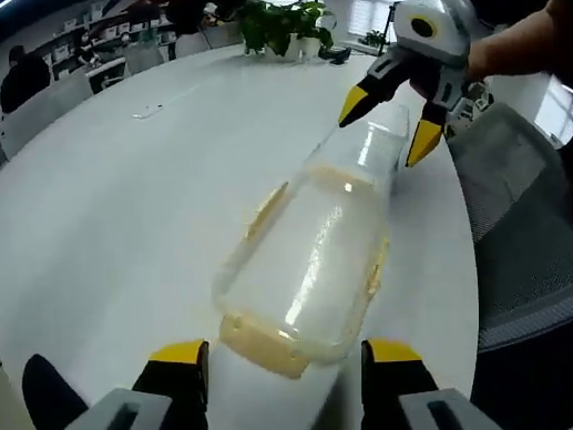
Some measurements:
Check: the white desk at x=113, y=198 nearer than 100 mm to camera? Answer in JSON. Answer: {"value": false}
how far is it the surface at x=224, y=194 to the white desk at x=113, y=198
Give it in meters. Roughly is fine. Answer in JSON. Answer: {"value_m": 0.14}
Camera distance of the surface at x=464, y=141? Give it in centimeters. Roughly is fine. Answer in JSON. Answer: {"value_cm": 37}
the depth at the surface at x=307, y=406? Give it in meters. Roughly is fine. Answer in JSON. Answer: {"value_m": 0.11}
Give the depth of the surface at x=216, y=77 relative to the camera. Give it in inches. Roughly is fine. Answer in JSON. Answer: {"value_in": 23}
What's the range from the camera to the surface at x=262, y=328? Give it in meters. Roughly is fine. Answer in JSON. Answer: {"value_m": 0.13}
